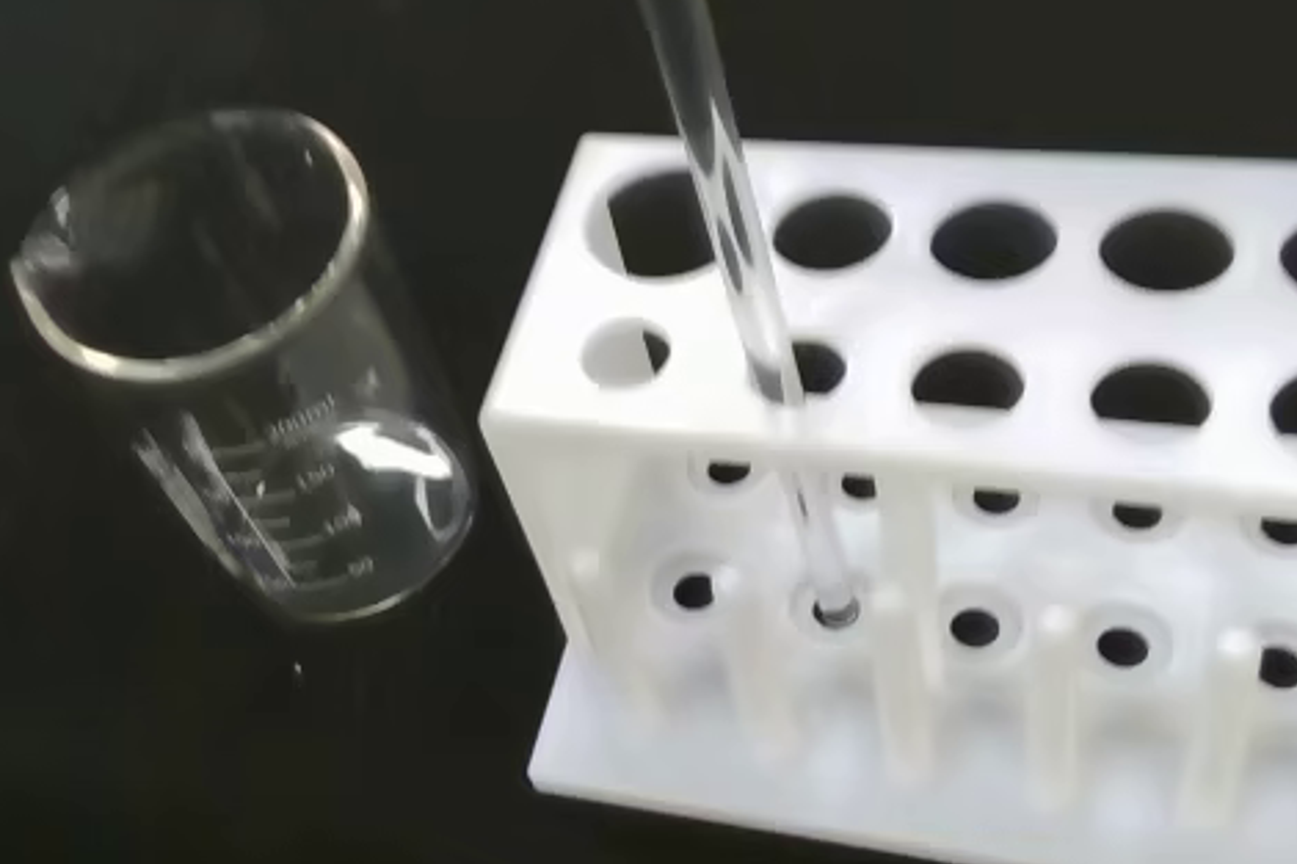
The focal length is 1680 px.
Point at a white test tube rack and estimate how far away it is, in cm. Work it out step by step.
Position in the image: (1050, 663)
Edges: (975, 862), (1002, 153)
Size in the image = √((1002 − 975)² + (862 − 153)²) = 710 px
True size ≈ 13.0 cm
Distance from the camera = focal length × true size / size in the image = 1680 × 13.0 / 710 = 30.8 cm
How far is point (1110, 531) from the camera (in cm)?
34.8
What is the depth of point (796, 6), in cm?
46.3
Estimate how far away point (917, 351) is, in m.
0.28
